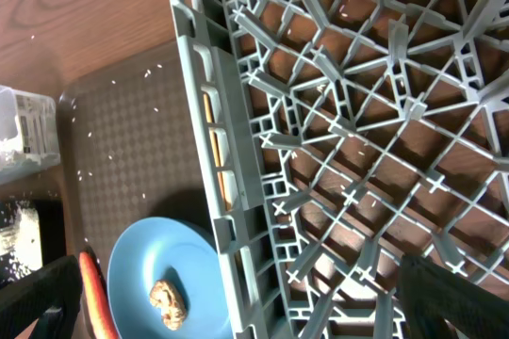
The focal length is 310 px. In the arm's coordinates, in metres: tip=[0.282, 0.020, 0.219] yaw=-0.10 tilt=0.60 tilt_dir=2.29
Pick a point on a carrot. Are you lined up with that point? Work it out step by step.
Carrot: pixel (100, 316)
Spot straight below the gripper: (343, 200)
Gap right in the picture: about -0.330 m
Gap up in the picture: about -0.192 m
Picture right, in the arm's axes = (cos(yaw), sin(yaw)) = (cos(-0.10), sin(-0.10)) = (0.995, -0.100)
Picture up, in the arm's axes = (-sin(yaw), cos(yaw)) = (0.100, 0.995)
Move = gap right * picture right + gap up * picture up = -0.330 * (0.995, -0.100) + (-0.192) * (0.100, 0.995) = (-0.348, -0.158) m
Target = tip + move = (0.282, 0.020) + (-0.348, -0.158) = (-0.066, -0.138) m
Distance to move = sqrt((-0.348)^2 + (-0.158)^2) = 0.382 m
Lined up (within 0.02 m)? 0.382 >= 0.02, so no
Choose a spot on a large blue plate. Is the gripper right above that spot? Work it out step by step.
Large blue plate: pixel (163, 250)
Spot straight below the gripper: (343, 200)
Gap right in the picture: about -0.224 m
Gap up in the picture: about -0.082 m
Picture right, in the arm's axes = (cos(yaw), sin(yaw)) = (cos(-0.10), sin(-0.10)) = (0.995, -0.100)
Picture up, in the arm's axes = (-sin(yaw), cos(yaw)) = (0.100, 0.995)
Move = gap right * picture right + gap up * picture up = -0.224 * (0.995, -0.100) + (-0.082) * (0.100, 0.995) = (-0.231, -0.059) m
Target = tip + move = (0.282, 0.020) + (-0.231, -0.059) = (0.051, -0.039) m
Distance to move = sqrt((-0.231)^2 + (-0.059)^2) = 0.238 m
Lined up (within 0.02 m)? 0.238 >= 0.02, so no
